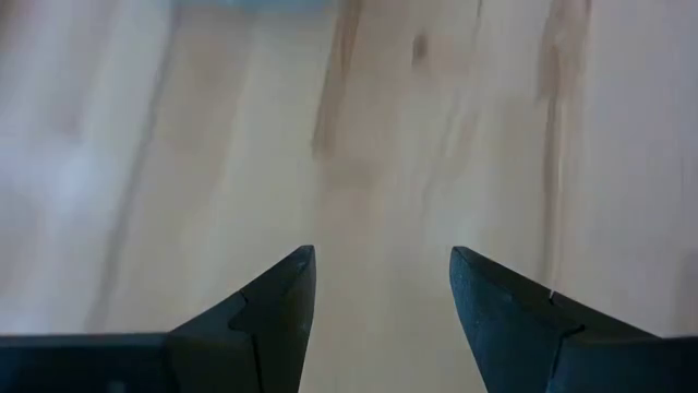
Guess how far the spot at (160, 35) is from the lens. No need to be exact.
About 20 centimeters
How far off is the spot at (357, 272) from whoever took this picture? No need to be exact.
About 17 centimeters
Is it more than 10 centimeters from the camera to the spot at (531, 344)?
No
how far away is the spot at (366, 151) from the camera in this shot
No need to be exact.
About 18 centimeters
